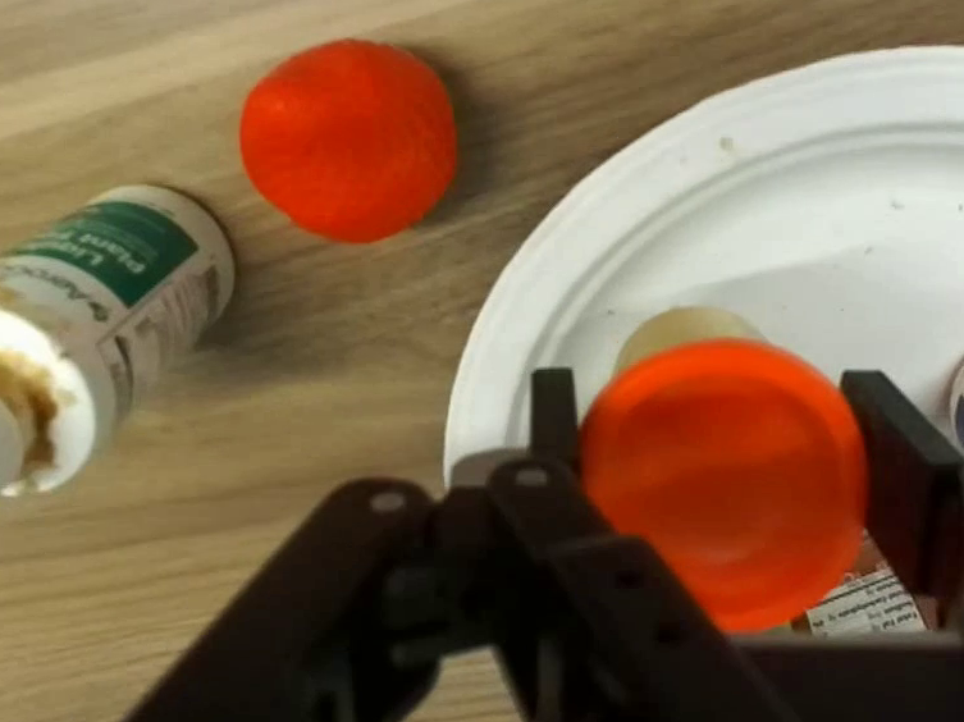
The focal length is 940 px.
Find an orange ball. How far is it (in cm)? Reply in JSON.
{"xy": [352, 141], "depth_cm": 18.2}
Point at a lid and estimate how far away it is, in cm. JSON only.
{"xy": [722, 485], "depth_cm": 15.8}
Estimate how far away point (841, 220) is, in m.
0.22
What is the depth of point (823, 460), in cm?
15.6
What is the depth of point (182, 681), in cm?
8.8
